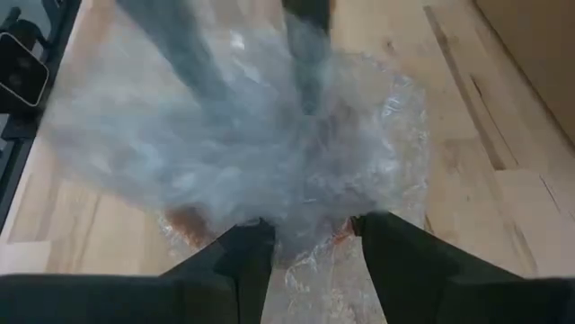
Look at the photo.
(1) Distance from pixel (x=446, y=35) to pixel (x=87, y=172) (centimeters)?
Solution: About 35.0 centimeters.
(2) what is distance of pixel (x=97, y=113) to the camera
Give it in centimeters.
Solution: Somewhere near 24.3 centimeters.
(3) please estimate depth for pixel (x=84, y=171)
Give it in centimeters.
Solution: That's 22.1 centimeters.
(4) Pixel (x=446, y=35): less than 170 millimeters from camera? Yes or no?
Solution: no
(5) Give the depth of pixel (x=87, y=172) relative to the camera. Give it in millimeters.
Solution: Somewhere near 220 millimeters.
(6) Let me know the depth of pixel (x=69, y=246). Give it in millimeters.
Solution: About 195 millimeters.
